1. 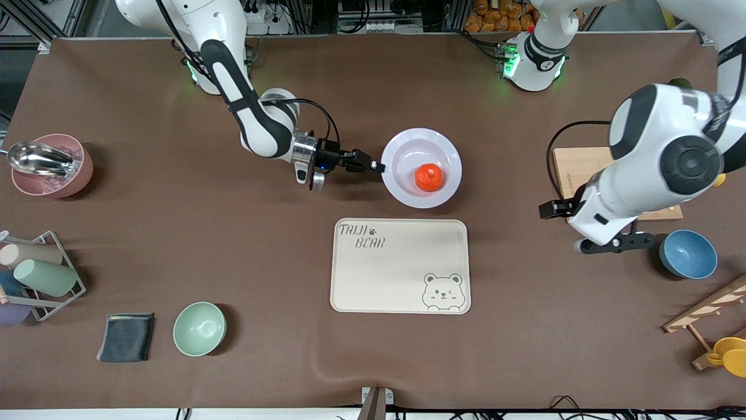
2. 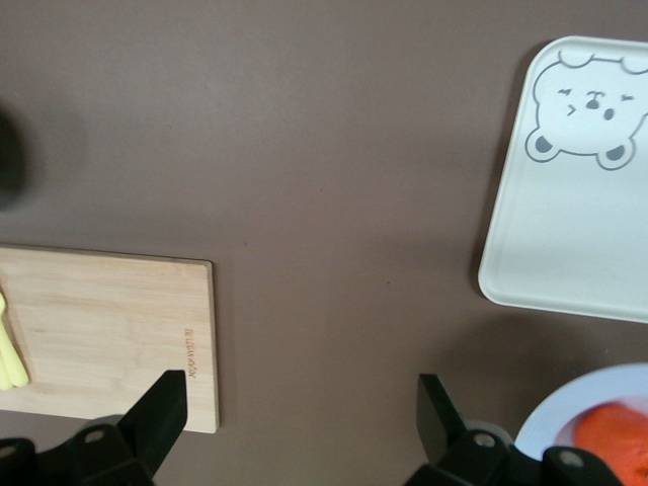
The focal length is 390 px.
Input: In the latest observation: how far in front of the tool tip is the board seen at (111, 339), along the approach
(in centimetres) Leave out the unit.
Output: 31.4
